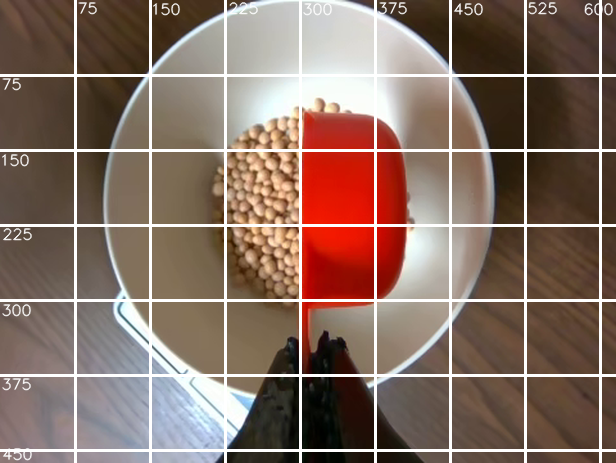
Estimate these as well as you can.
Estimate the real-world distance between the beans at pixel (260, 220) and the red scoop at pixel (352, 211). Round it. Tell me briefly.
Approximately 14 cm.
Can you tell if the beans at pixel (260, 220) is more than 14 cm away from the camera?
yep
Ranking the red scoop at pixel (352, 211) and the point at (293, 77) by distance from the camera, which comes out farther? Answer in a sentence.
That would be the point at (293, 77).
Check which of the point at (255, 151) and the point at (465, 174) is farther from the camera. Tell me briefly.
The point at (255, 151), by depth.
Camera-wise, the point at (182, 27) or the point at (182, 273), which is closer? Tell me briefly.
Should be the point at (182, 273).
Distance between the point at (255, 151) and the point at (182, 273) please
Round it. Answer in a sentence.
I'd say 8 cm.
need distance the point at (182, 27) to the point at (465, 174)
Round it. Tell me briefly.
23 cm
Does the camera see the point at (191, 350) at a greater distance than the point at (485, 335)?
nope
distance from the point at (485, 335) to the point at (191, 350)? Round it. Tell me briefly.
About 17 cm, straight-line.
